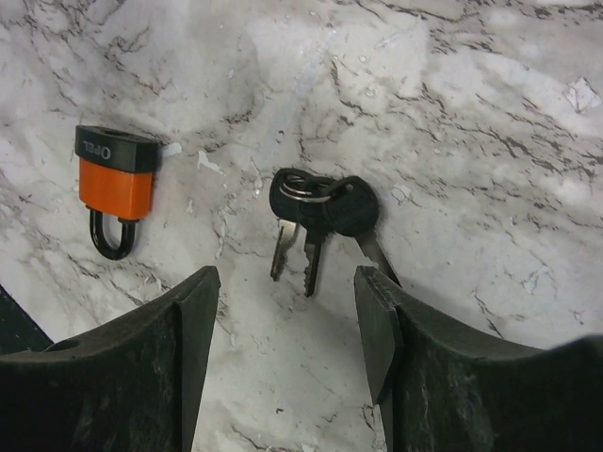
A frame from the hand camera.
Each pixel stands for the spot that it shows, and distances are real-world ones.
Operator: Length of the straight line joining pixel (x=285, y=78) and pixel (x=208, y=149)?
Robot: Approximately 5.2 cm
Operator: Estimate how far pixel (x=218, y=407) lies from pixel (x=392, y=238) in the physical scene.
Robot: Approximately 13.5 cm
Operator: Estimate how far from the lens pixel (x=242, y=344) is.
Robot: Approximately 19.2 cm
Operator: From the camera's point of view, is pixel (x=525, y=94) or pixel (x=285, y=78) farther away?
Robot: Pixel (x=285, y=78)
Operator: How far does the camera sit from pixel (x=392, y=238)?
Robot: Approximately 15.6 cm
